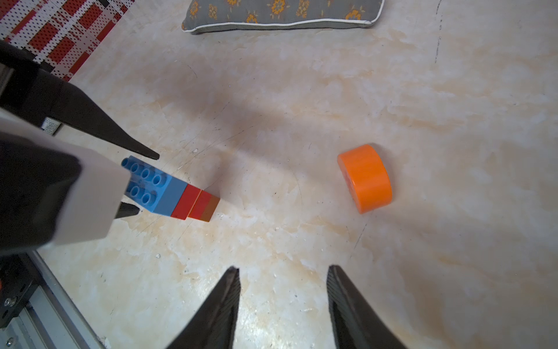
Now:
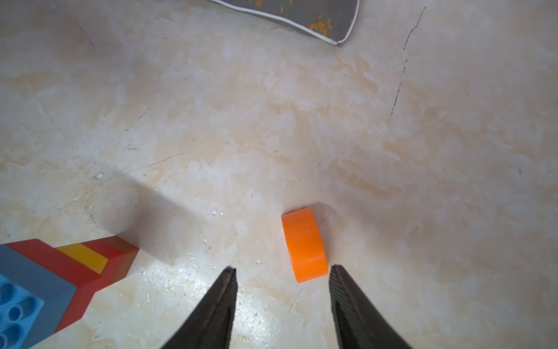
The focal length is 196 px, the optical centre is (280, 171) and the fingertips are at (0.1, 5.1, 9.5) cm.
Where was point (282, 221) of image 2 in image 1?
[338, 162]
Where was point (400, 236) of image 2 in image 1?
[472, 164]
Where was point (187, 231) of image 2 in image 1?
[256, 181]
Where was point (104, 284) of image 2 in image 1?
[195, 215]
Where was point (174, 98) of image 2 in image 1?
[246, 92]
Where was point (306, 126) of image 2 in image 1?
[352, 88]
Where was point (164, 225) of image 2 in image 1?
[238, 179]
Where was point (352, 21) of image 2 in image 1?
[381, 4]
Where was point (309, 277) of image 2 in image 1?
[373, 207]
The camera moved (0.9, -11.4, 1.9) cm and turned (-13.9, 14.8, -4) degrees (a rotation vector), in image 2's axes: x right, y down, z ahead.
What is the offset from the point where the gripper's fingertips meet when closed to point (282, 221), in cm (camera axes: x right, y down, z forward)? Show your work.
Match in image 1: (338, 162)
Lens distortion: small
With the camera's turn undone = (338, 162) rotated by (13.9, -14.8, 4) degrees = (289, 116)
Shift in y = 116 − 221 = -105 px
Pixels from centre = 116 − 171 = -55 px
Depth = (focal length × move down − pixels from centre × move ahead) / shift = (196 × (-11.4) − (-55) × 1.9) / (-105) = (-2234.4 − (-104.5)) / (-105) = -2129.9 / (-105) = 20.3 cm
Right of the camera ≈ 0.2 cm
Down from the camera ≈ 4.8 cm
Offset = (right, down, depth) − fingertips = (0.2, 4.8, 20.3) − (0.1, 5.1, 9.5) = (0.1, -0.3, 10.8) cm
Would the fingertips close on that exact spot? no
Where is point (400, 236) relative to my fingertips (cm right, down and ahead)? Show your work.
Match in image 1: (472, 164)
Lens distortion: small
With the camera's turn undone = (472, 164) rotated by (13.9, -14.8, 4) degrees = (396, 131)
Shift in y = 131 − 236 = -105 px
Pixels from centre = 131 − 171 = -40 px
Depth = (focal length × move down − pixels from centre × move ahead) / shift = (196 × (-11.4) − (-40) × 1.9) / (-105) = (-2234.4 − (-76)) / (-105) = -2158.4 / (-105) = 20.6 cm
Right of the camera ≈ 12.6 cm
Down from the camera ≈ 6.3 cm
Offset = (right, down, depth) − fingertips = (12.6, 6.3, 20.6) − (0.1, 5.1, 9.5) = (12.5, 1.2, 11.1) cm
Would the fingertips close on that exact spot? no
